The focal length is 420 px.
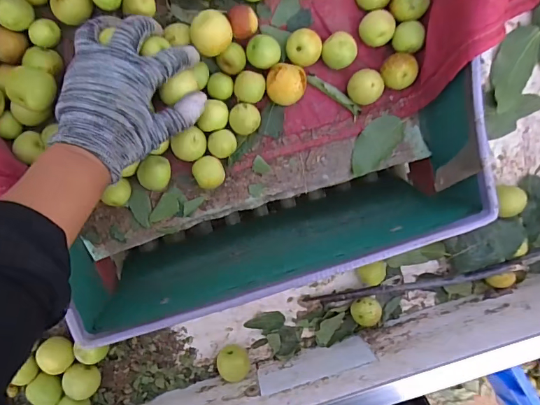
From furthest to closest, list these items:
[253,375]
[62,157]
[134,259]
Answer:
[134,259], [253,375], [62,157]

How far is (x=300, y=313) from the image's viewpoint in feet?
1.543

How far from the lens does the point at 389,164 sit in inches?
18.15

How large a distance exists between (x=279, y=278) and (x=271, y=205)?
182mm

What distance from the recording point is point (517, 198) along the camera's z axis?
45.7 cm

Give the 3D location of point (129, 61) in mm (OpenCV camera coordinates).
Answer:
(-111, -111, 326)

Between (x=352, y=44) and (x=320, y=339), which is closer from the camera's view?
(x=352, y=44)

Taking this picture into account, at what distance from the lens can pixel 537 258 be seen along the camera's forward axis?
46.0 cm

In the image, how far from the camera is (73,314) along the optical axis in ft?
1.151

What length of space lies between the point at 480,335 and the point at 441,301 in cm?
7.1

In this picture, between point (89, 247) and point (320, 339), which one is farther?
point (320, 339)

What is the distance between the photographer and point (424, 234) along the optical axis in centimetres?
38.7

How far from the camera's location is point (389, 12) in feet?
1.353

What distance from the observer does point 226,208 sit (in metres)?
0.447

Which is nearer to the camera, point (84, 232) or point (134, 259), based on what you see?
point (84, 232)

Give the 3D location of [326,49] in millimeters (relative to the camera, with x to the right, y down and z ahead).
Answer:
(53, -146, 405)

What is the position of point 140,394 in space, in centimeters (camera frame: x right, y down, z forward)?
(-14.1, 20.8, 44.8)

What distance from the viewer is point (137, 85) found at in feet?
1.064

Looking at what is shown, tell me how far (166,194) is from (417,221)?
10.05 inches

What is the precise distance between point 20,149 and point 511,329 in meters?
0.489

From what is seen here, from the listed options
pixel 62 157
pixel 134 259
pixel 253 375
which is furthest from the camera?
pixel 134 259

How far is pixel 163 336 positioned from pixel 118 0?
1.106ft

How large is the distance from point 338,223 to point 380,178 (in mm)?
120
